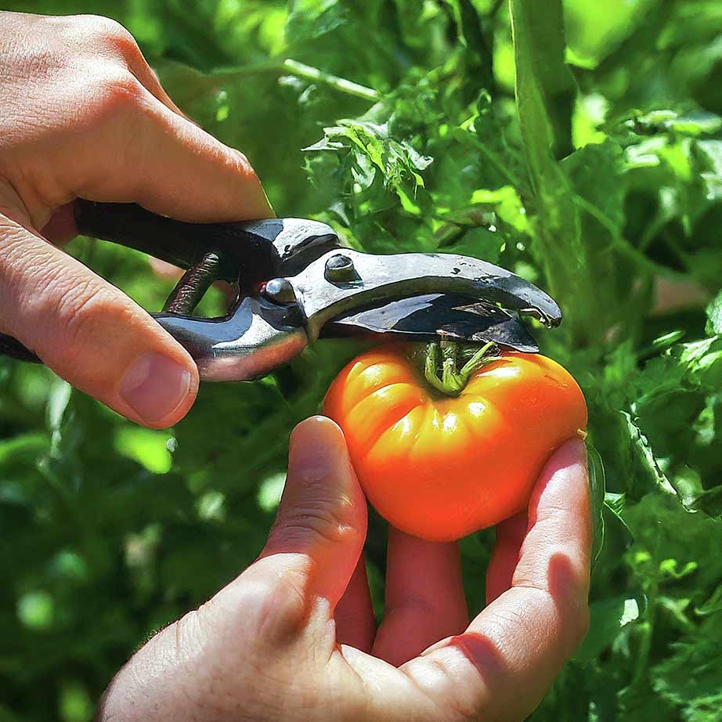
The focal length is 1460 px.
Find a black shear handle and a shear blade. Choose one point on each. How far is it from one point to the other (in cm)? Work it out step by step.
Black shear handle: pixel (181, 240), depth ≈ 42.0 cm
Shear blade: pixel (435, 322), depth ≈ 38.3 cm
Offset in the image plane ≈ 7.6 cm
Depth offset = 42.0 − 38.3 = 3.7 cm
Straight-line distance = √(offset in the image plane² + depth offset²) = √(7.6² + 3.7²) = 8.5 cm
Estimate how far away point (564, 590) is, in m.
0.37
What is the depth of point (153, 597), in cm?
50.0
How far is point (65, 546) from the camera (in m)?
0.50
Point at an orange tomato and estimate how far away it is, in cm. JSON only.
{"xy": [453, 438], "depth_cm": 37.1}
